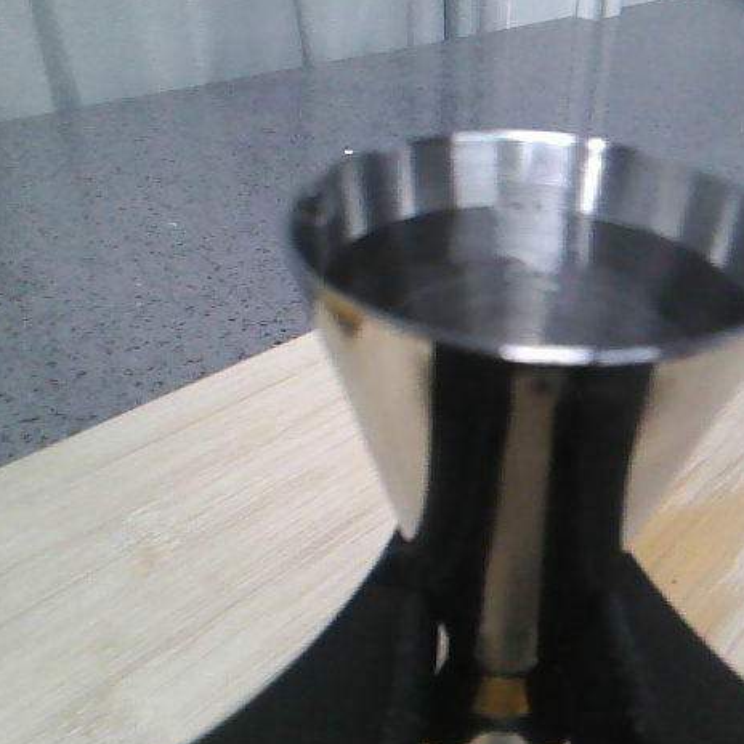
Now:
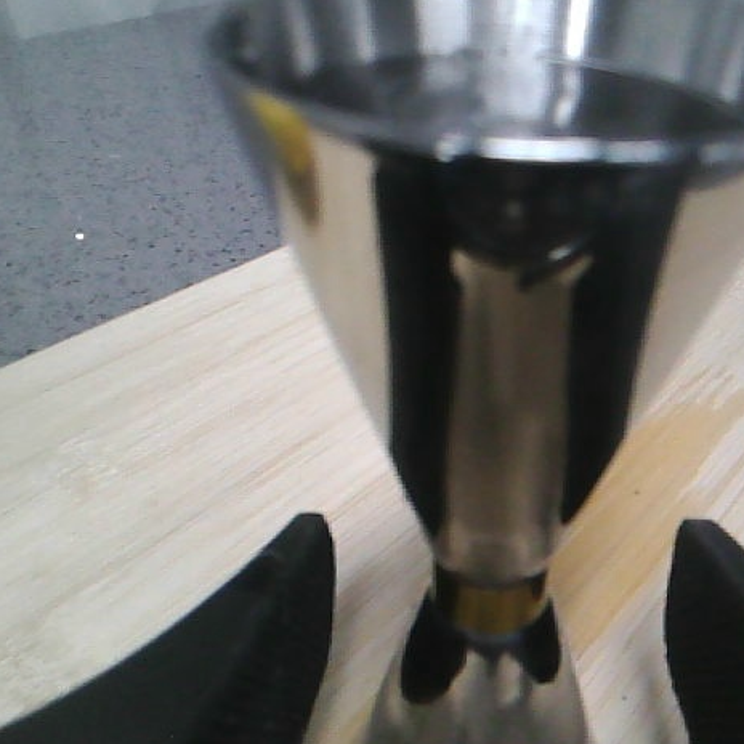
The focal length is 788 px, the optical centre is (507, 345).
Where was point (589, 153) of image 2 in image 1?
moved
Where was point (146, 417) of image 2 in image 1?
[207, 489]
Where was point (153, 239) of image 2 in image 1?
[208, 308]
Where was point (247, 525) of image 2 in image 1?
[302, 601]
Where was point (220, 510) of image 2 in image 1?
[276, 585]
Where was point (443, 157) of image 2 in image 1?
moved
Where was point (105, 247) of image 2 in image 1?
[163, 315]
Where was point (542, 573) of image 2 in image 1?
moved
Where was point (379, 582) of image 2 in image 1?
hidden
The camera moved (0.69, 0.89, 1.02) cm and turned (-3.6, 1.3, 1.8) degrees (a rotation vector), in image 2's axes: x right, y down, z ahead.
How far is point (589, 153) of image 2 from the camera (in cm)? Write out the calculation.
Same point in image 1: it moved, so can't triangulate
Estimated depth ≈ 6.9 cm
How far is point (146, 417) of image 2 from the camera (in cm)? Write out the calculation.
Same point in image 1: (207, 489)
Lens distortion: small
Without the rotation = (207, 489) rotated by (3.6, -1.3, -1.8) degrees = (193, 449)
Disparity in x = 193 - 146 = 47 px
Pixels from centre = 193 - 507 = -314 px
Depth = (focal length · move right - pixels from centre · move ahead) / disparity = (788 · 0.69 - (-314) · 1.02) / 47 = (543.72 - (-320.28)) / 47 = 864 / 47 = 18.4 cm
